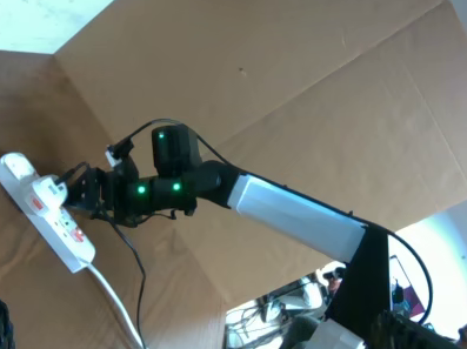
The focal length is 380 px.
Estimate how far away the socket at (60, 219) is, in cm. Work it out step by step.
Physical size ≈ 20.4 cm
Opposite edges: (8, 154), (92, 259)
Apparent size = √((92 - 8)² + (259 - 154)²) = 134 px
Depth = focal length · physical size / apparent size = 380 · 20.4 / 134 = 57.9 cm
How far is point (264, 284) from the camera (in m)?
1.029
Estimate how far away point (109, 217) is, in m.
0.624
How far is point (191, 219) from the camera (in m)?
1.008
